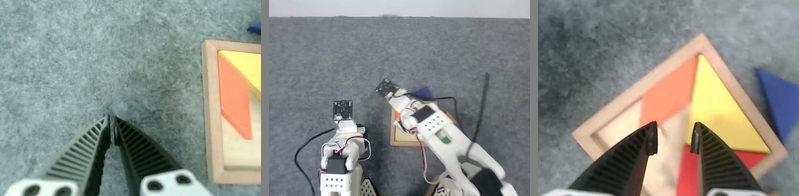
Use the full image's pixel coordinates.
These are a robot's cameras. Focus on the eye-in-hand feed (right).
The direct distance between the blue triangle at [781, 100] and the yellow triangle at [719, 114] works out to 5.0 cm.
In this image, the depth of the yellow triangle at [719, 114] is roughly 16.0 cm.
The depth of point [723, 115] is 16.0 cm.
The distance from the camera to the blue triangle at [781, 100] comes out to 16.5 cm.
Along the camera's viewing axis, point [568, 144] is 16.1 cm out.
